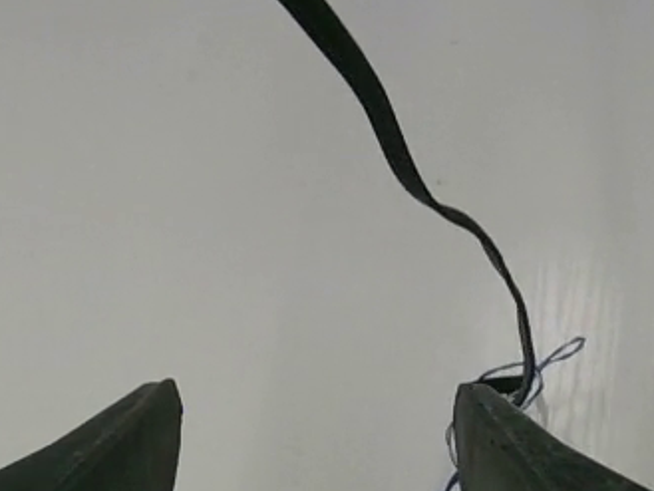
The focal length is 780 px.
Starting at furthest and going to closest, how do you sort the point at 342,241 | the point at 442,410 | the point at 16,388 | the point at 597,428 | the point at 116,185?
1. the point at 116,185
2. the point at 16,388
3. the point at 342,241
4. the point at 442,410
5. the point at 597,428

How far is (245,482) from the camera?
36.5cm

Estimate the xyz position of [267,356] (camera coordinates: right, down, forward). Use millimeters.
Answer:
(-30, 57, 392)

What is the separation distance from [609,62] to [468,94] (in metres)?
0.073

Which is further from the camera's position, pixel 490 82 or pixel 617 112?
pixel 490 82

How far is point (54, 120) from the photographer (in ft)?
1.778

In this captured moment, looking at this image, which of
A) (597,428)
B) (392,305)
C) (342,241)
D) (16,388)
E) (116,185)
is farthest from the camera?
(116,185)

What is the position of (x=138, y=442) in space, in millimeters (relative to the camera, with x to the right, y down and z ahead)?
(-28, 30, 116)

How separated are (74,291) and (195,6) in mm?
212

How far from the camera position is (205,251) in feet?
1.441

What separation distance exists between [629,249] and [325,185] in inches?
6.42

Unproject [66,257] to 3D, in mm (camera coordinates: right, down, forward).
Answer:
(-158, 8, 478)

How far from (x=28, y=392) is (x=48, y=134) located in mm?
187

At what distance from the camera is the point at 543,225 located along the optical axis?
0.370 metres

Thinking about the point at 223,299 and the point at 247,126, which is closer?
the point at 223,299

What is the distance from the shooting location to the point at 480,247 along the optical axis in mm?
377

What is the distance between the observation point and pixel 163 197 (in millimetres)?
470

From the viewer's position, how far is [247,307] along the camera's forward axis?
0.411 metres

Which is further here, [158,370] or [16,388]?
[16,388]

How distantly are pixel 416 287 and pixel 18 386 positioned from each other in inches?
9.38

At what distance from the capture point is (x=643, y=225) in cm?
35.2

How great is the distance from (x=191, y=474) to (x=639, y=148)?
268mm

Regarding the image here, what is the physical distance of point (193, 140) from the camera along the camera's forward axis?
48.3cm
